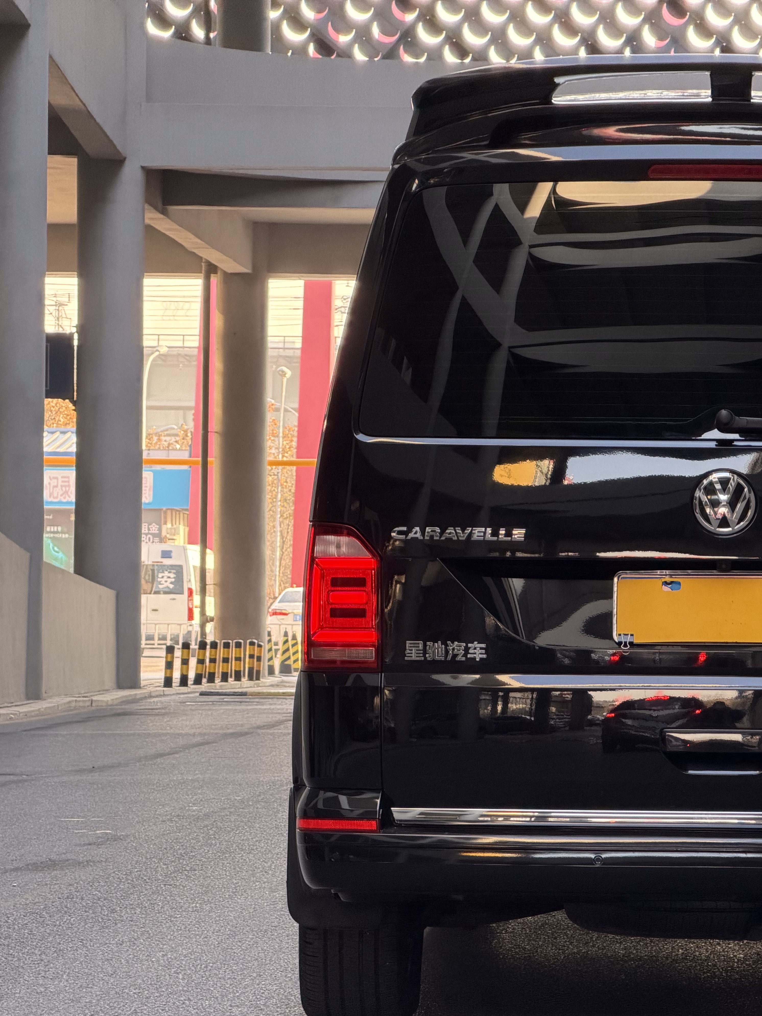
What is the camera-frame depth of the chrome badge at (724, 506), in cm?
871.0
